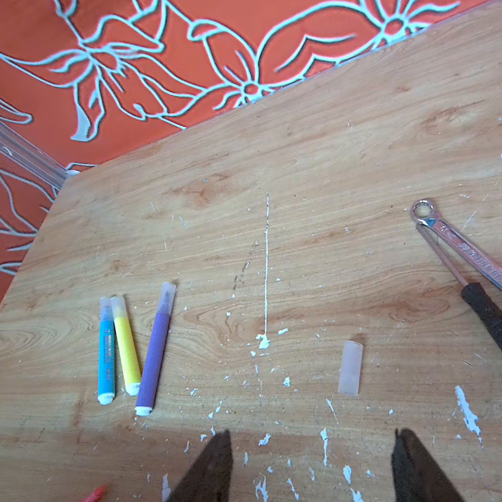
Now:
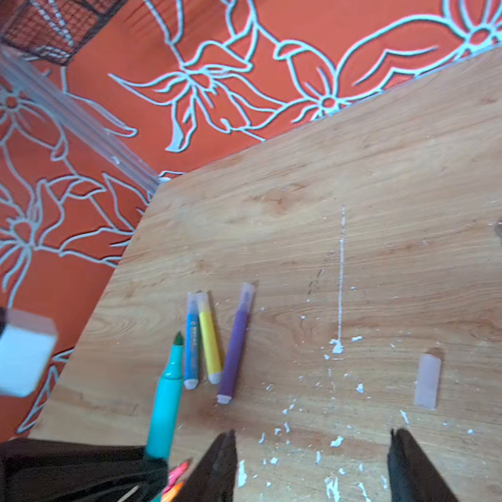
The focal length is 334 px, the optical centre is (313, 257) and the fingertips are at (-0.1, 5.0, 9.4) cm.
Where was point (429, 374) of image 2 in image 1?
[352, 360]
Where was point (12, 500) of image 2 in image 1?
out of view
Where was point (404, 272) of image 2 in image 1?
[328, 260]
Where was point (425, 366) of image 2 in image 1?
[349, 353]
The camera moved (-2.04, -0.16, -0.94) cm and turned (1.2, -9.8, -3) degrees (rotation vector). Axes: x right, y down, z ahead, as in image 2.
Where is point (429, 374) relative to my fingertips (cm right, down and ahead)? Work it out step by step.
Match in image 1: (352, 360)
Lens distortion: small
Corrected for the turn = (352, 360) rotated by (-1.2, 9.8, 3) degrees = (406, 375)
Disparity in x = 406 - 429 = -23 px
Pixels from centre = 406 - 313 = 93 px
Depth = (focal length * move right - pixels from centre * move ahead) / disparity = (334 * (-2.04) - 93 * (-0.94)) / (-23) = (-681.36 - (-87.42)) / (-23) = -593.94 / (-23) = 25.8 cm
Right of the camera ~ 9.0 cm
Down from the camera ~ 8.5 cm
From the fingertips = (right, down, depth) - fingertips = (9.0, 8.5, 25.8) - (-0.1, 5.0, 9.4) = (9.1, 3.5, 16.4) cm
Between the fingers? no
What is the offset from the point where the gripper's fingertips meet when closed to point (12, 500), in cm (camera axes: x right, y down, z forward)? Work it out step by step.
Match in image 1: out of view, so can't triangulate
Depth by eye ~ 15.2 cm
Right of the camera ~ -13.7 cm
Down from the camera ~ 10.4 cm
From the fingertips = (right, down, depth) - fingertips = (-13.7, 10.4, 15.2) - (-0.1, 5.0, 9.4) = (-13.6, 5.4, 5.8) cm
Between the fingers? no
